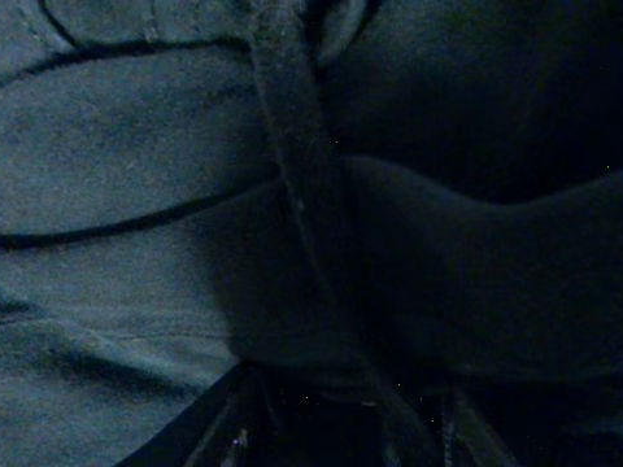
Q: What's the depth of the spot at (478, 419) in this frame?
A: 6 cm
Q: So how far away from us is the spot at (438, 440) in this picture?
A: 8 cm
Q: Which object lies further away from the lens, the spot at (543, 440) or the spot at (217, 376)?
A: the spot at (217, 376)
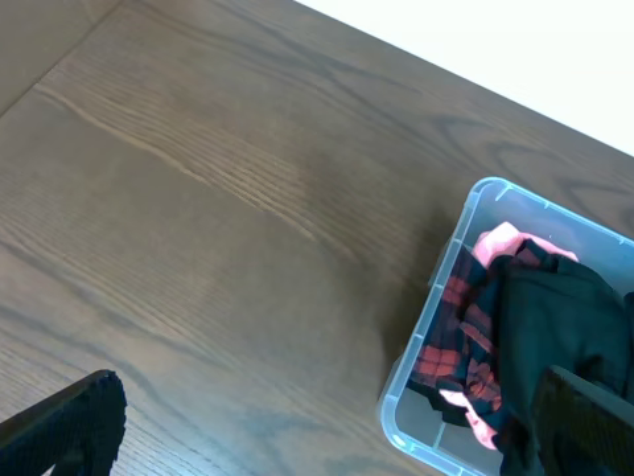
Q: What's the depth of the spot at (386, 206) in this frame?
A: 57 cm
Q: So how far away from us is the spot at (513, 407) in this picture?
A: 34 cm
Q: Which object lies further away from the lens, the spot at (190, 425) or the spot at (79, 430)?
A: the spot at (190, 425)
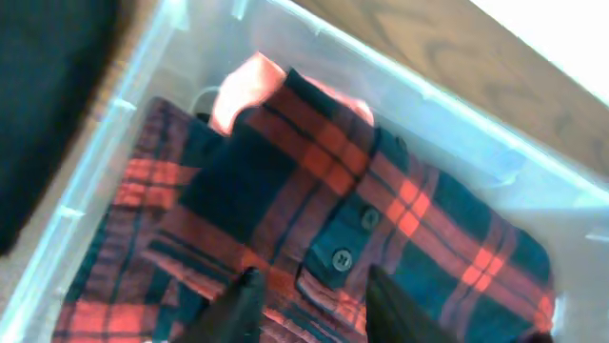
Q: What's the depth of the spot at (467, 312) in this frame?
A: 25 cm
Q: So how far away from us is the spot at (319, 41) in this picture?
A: 19 cm
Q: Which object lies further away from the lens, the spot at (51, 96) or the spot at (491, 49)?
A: the spot at (491, 49)
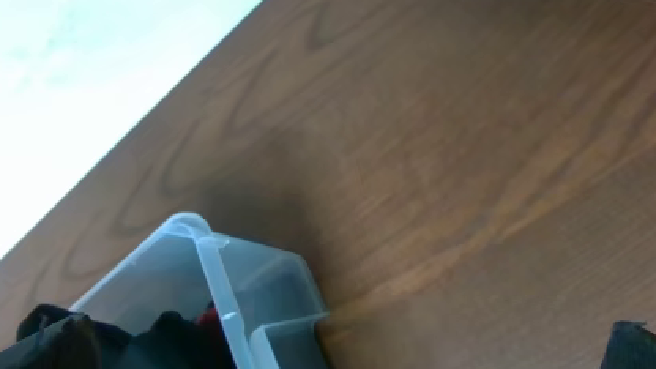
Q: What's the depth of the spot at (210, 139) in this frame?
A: 56 cm
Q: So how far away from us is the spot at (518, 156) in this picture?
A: 37 cm
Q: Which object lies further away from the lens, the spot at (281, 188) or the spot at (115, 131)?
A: the spot at (115, 131)
